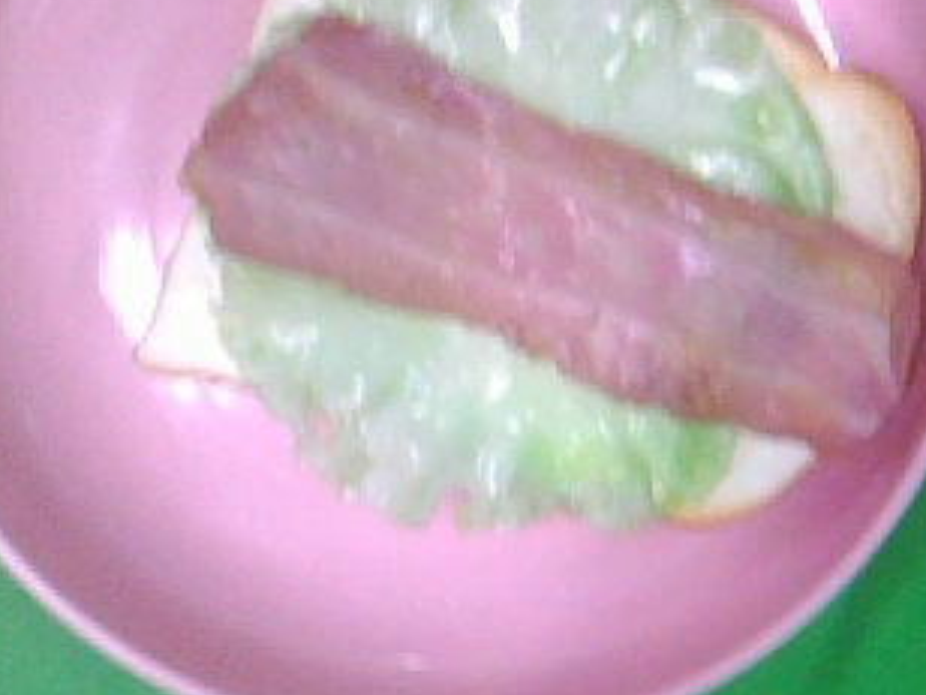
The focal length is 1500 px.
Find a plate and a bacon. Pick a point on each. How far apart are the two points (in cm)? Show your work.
Plate: pixel (58, 37), depth ~ 28.6 cm
Bacon: pixel (368, 166), depth ~ 27.3 cm
Gap in the image plane ~ 6.6 cm
Depth gap = 28.6 - 27.3 = 1.3 cm
Distance = sqrt(gap in the image plane**2 + depth gap**2) = sqrt(6.6**2 + 1.3**2) = 6.7 cm
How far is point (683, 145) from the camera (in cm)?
27.6
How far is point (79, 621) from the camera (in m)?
0.278
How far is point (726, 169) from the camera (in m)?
0.277
